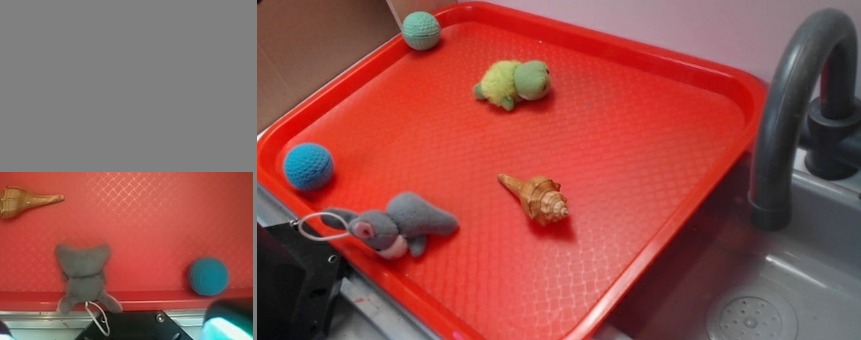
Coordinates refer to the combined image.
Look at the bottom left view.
Input: Width of the blue ball at <209, 276> greater than 5 cm?
Output: no
Input: Looking at this photo, what's the depth of the grey plush bunny at <84, 276>?
Output: ~24.4 cm
Input: What is the distance between the camera and the blue ball at <209, 276>?
Output: ~23.7 cm
